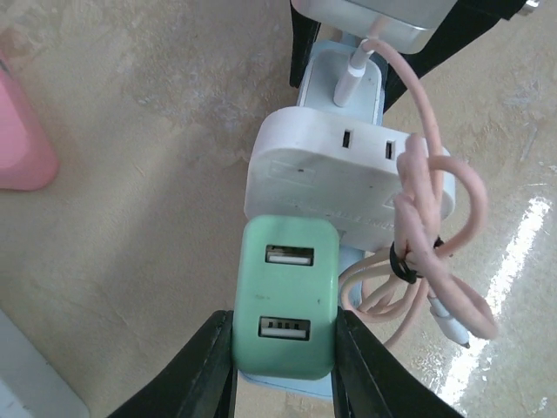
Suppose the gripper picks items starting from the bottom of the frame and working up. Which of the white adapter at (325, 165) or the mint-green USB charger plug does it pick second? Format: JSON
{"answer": "the white adapter"}
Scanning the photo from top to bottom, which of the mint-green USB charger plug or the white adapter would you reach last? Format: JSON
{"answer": "the mint-green USB charger plug"}
